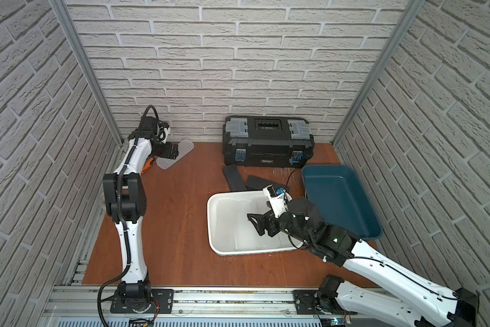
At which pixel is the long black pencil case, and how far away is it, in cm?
(235, 183), 104.3 cm
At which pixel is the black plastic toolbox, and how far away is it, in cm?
(253, 141), 99.4 cm
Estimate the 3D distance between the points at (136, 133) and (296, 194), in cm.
73.2
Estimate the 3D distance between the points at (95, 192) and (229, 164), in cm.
64.1
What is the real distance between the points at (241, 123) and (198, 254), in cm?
59.8
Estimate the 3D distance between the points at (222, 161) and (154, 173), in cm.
34.2
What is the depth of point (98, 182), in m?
1.061
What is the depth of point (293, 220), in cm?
55.5
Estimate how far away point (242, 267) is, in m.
0.834
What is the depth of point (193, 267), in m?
0.829
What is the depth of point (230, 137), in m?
1.015
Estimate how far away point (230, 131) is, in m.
1.027
